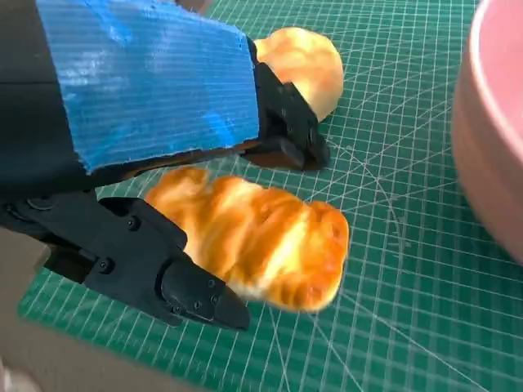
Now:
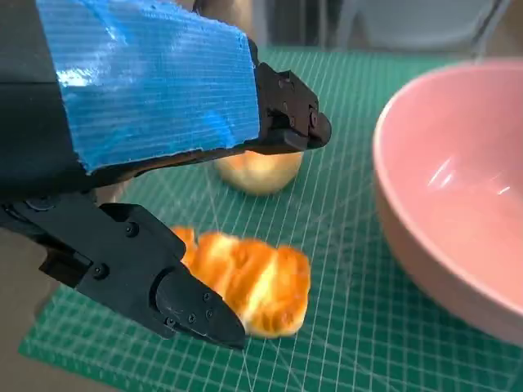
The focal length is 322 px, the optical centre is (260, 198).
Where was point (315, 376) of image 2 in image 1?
[360, 356]
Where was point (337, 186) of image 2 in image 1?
[387, 122]
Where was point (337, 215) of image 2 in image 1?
[387, 158]
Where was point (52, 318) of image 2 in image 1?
[53, 278]
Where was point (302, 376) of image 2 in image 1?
[344, 355]
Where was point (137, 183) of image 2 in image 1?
hidden
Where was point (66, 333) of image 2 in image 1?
[68, 294]
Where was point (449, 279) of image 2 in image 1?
out of view
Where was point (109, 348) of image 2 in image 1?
[117, 313]
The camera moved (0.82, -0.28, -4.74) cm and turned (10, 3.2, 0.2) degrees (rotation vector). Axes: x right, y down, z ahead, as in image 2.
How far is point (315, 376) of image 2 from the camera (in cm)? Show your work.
Same point in image 1: (360, 356)
Lens distortion: small
With the camera's turn undone = (360, 356) rotated by (-10, -3.2, -0.2) degrees = (351, 429)
Parallax in y = 429 − 376 = 53 px
Pixels from centre = 429 − 198 = 231 px
Depth = (focal length × move down − pixels from centre × move ahead) / parallax = (322 × (-0.28) − 231 × (-4.74)) / 53 = (-90.16 − (-1094.94)) / 53 = 1004.78 / 53 = 19.0 cm
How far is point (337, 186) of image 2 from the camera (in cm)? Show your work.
Same point in image 1: (387, 122)
Lens distortion: small
With the camera's turn undone = (387, 122) rotated by (-10, -3.2, -0.2) degrees = (364, 180)
Parallax in x = 364 − 337 = 27 px
Pixels from centre = 364 − 260 = 104 px
Depth = (focal length × move right − pixels from centre × move ahead) / parallax = (322 × 0.82 − 104 × (-4.74)) / 27 = (264.04 − (-492.96)) / 27 = 757 / 27 = 28.0 cm
